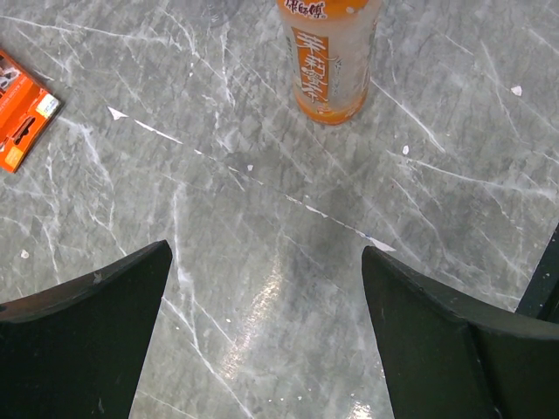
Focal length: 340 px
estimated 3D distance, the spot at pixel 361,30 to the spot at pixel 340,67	0.035 m
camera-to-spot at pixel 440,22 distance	0.314 m
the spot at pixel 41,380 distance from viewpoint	0.072 m
